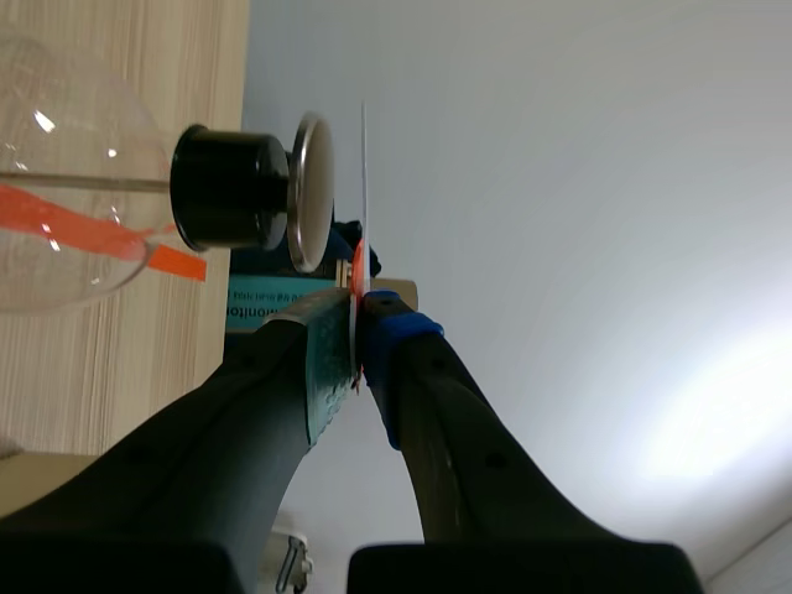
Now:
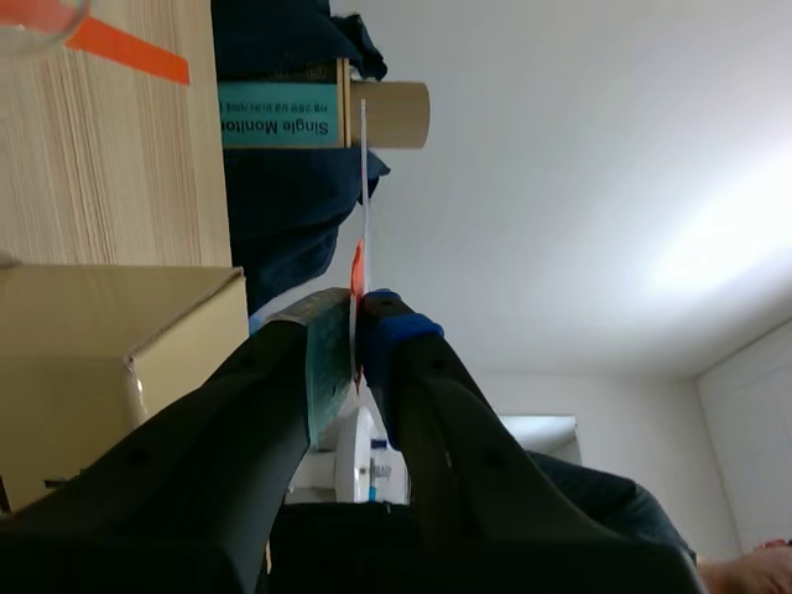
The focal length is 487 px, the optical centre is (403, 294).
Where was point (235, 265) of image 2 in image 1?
hidden
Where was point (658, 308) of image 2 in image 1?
[655, 497]
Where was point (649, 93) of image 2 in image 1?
[617, 289]
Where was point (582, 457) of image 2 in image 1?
out of view
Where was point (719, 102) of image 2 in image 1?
[681, 298]
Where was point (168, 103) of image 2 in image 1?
[184, 297]
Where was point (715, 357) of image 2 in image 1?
[726, 555]
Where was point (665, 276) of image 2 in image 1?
[657, 462]
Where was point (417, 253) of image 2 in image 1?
hidden
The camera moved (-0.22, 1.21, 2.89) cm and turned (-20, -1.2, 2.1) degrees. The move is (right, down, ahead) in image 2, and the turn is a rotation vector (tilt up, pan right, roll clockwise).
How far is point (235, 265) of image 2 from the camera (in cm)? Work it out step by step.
Same point in image 1: hidden, so can't triangulate
Depth ≈ 59.4 cm
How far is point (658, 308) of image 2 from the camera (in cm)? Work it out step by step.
Same point in image 1: (655, 497)
Lens distortion: small
Corrected for the turn = (655, 497) rotated by (20, 1.2, -2.1) degrees = (653, 309)
Shift in x = 653 - 658 = -5 px, too small to triangulate
Depth ≈ 188.0 cm
